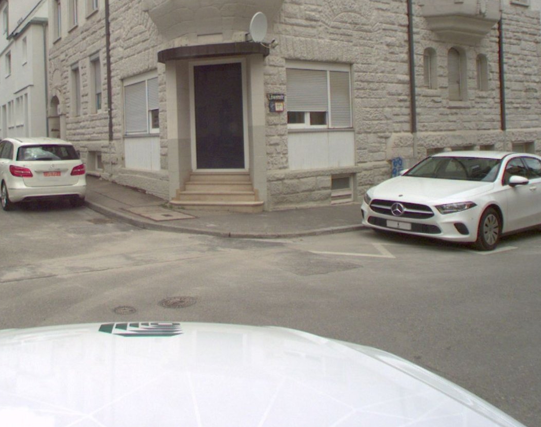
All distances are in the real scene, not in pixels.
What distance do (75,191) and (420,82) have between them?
373 inches

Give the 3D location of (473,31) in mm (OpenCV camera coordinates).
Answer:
(5398, -5066, 15243)

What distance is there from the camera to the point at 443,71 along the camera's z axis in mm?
14958

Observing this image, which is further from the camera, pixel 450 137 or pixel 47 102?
pixel 47 102

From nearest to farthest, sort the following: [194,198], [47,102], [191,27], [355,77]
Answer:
[191,27] → [194,198] → [355,77] → [47,102]

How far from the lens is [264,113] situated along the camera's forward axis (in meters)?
10.6

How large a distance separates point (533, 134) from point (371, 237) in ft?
39.1

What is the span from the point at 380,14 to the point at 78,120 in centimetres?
981

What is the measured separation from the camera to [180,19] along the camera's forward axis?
31.6 ft

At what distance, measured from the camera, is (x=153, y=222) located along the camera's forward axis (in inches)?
335

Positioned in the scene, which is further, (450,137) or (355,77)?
(450,137)

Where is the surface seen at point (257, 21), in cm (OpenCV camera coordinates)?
(-24, -368, 960)

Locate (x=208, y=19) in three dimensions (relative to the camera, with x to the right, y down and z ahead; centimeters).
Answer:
(-121, -381, 961)

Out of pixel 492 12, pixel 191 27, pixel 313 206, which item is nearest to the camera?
pixel 191 27

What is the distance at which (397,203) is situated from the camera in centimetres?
846

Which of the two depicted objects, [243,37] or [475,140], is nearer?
[243,37]

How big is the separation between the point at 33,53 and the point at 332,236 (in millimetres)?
18701

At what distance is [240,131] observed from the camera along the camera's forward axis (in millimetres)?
10908

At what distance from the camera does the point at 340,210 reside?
11.2m

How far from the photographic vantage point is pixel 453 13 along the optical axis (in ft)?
46.5

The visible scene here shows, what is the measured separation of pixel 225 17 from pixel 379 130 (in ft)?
17.2

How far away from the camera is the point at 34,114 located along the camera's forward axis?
21418mm

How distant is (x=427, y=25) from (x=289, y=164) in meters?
6.12
